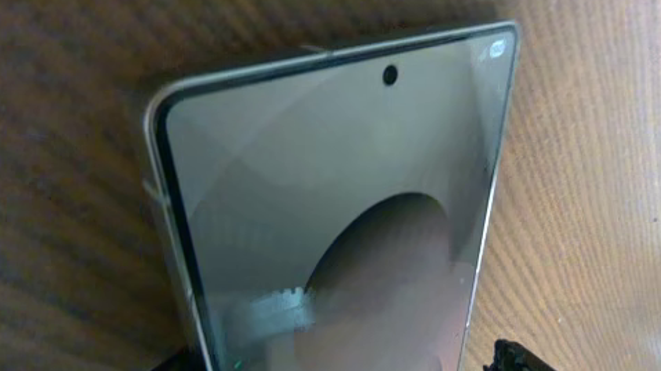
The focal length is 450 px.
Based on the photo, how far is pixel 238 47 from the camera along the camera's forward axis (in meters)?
0.075

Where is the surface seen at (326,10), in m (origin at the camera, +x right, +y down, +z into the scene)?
(-0.001, -0.031, 0.080)

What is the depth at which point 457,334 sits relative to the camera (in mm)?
134

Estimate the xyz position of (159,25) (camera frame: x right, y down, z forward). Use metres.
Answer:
(-0.025, -0.023, 0.068)

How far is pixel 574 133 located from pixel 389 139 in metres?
0.086

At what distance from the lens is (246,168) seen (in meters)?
0.071

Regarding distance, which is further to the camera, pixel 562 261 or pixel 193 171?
pixel 562 261

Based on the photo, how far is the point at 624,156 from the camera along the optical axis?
163 millimetres

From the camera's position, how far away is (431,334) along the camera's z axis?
123 mm

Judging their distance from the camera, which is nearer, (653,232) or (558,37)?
(558,37)

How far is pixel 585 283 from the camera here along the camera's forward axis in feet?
0.634

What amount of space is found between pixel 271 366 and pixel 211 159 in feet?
0.151

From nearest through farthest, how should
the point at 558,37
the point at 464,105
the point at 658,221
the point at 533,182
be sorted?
the point at 464,105, the point at 558,37, the point at 533,182, the point at 658,221

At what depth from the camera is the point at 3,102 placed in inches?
2.47

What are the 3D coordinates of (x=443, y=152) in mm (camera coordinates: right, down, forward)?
(25, -7, 97)

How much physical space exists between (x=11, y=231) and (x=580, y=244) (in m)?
0.182

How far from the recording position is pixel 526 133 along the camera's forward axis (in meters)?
0.125

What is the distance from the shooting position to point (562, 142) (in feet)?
0.449

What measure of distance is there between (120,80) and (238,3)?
2.1cm

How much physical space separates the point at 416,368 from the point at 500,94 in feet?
0.258

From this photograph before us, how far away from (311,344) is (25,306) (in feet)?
0.167

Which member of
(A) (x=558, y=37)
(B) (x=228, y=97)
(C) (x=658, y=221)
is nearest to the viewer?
(B) (x=228, y=97)

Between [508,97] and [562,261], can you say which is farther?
[562,261]
